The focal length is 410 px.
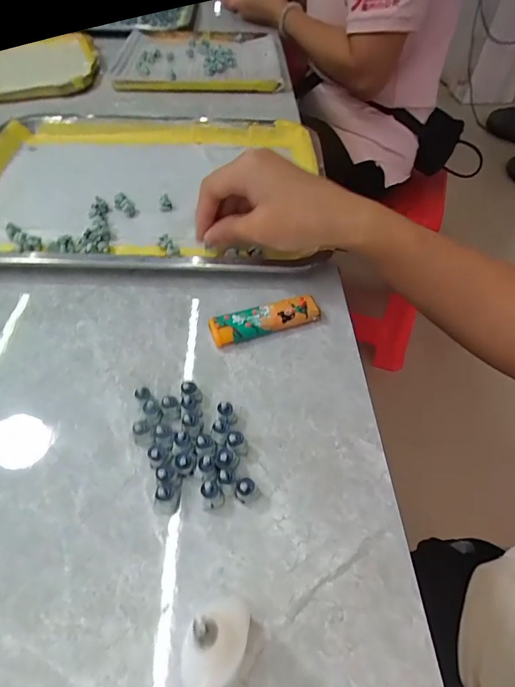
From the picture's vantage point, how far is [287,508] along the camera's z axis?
21.2cm

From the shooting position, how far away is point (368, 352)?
123.0 cm

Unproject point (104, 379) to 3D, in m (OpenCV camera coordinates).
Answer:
(-0.098, 0.023, 0.259)

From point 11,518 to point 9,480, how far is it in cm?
2.2

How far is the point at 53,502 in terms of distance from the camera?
210 mm

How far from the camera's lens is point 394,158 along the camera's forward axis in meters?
0.839

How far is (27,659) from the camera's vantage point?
0.170 m

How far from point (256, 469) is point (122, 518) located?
0.073 meters

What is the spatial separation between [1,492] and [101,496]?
52 millimetres

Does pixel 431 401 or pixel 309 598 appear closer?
pixel 309 598

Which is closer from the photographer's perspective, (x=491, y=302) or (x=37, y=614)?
(x=37, y=614)

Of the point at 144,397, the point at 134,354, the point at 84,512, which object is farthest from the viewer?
the point at 134,354

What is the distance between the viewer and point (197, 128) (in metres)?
0.466

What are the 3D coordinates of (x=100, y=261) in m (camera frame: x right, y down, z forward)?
(-0.119, -0.062, 0.307)

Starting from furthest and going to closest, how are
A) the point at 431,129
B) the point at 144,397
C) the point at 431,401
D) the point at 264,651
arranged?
the point at 431,401
the point at 431,129
the point at 144,397
the point at 264,651

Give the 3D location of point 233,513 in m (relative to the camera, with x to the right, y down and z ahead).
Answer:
(-0.012, 0.088, 0.210)

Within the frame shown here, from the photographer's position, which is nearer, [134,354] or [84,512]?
[84,512]

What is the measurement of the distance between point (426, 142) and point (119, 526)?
3.152 feet

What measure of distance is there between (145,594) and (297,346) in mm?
168

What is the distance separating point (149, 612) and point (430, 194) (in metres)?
1.083

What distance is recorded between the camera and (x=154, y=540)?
0.658ft

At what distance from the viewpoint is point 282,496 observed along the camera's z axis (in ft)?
0.707

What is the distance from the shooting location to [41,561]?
0.192 meters
